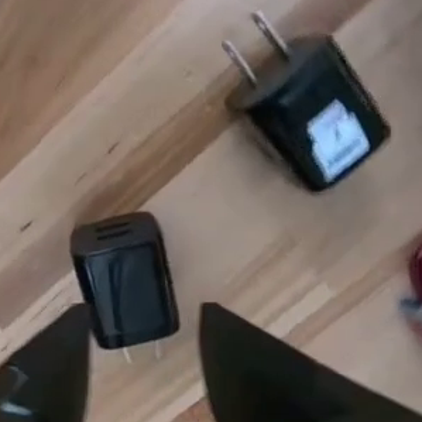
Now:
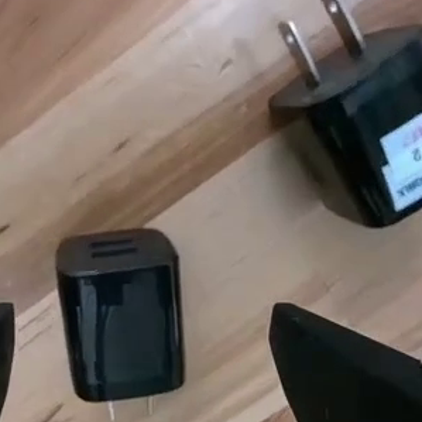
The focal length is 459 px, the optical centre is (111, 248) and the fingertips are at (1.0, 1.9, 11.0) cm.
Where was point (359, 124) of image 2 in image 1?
[290, 115]
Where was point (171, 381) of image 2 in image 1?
[169, 329]
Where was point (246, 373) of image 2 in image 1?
[249, 310]
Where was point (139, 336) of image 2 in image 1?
[139, 294]
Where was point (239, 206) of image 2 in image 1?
[213, 185]
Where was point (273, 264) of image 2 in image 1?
[247, 228]
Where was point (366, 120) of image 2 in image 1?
[295, 112]
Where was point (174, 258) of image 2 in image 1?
[159, 236]
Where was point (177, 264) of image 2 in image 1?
[162, 240]
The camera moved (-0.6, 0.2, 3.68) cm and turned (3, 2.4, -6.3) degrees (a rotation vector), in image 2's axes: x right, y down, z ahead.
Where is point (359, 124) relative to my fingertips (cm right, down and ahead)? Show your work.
Match in image 1: (290, 115)
Lens distortion: small
Corrected for the turn = (290, 115) rotated by (-3, -2.4, 6.3) degrees = (278, 161)
Shift in x = 278 − 359 = -81 px
Pixels from centre = 278 − 111 = 167 px
Depth = (focal length × move right − pixels from centre × move ahead) / shift = (459 × (-0.6) − 167 × 3.68) / (-81) = (-275.4 − 614.56) / (-81) = -889.96 / (-81) = 11.0 cm
Right of the camera = (x − centre x) × depth / focal length = (359 − 111) × 11.0 / 459 = 5.9 cm
Down from the camera = (y − centre y) × depth / focal length = (124 − 248) × 11.0 / 459 = -3.0 cm
Offset = (right, down, depth) − fingertips = (5.9, -3.0, 11.0) − (1.0, 1.9, 11.0) = (4.9, -4.9, 0.0) cm
Between the fingers? no
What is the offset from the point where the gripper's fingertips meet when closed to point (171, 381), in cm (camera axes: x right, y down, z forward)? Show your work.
Match in image 1: (169, 329)
Lens distortion: small
Corrected for the turn = (169, 329) rotated by (-3, -2.4, 6.3) degrees = (140, 359)
Shift in x = 140 − 171 = -31 px
Pixels from centre = 140 − 111 = 29 px
Depth = (focal length × move right − pixels from centre × move ahead) / shift = (459 × (-0.6) − 29 × 3.68) / (-31) = (-275.4 − 106.72) / (-31) = -382.12 / (-31) = 12.3 cm
Right of the camera = (x − centre x) × depth / focal length = (171 − 111) × 12.3 / 459 = 1.6 cm
Down from the camera = (y − centre y) × depth / focal length = (381 − 248) × 12.3 / 459 = 3.6 cm
Offset = (right, down, depth) − fingertips = (1.6, 3.6, 12.3) − (1.0, 1.9, 11.0) = (0.6, 1.7, 1.3) cm
Between the fingers? no
